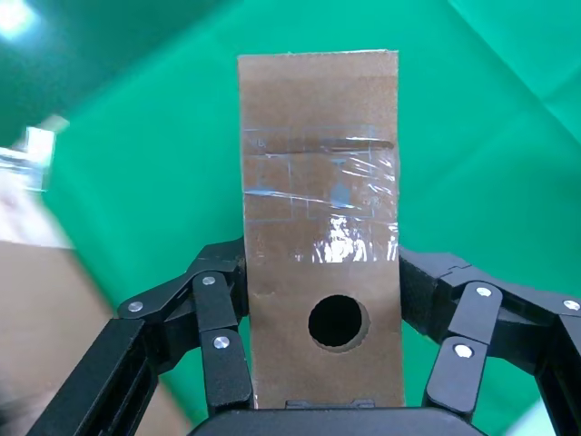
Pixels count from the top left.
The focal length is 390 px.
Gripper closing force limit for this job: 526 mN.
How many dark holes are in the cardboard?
Just one.

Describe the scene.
A black gripper holds a brown cardboard piece with shiny clear tape and a hole in it. Behind it is a bright green surface with some creases. Blurry brown and whitish things are at the left edge.

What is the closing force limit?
526 mN.

How far off is the taped box @ (x=320, y=228) from whoever took this picture? (in mm)
Roughly 132 millimeters from the viewpoint.

From the camera, how far is the surface at (x=414, y=167)? (in mm)
It's roughly 293 millimeters from the lens.

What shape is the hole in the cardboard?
The hole is round.

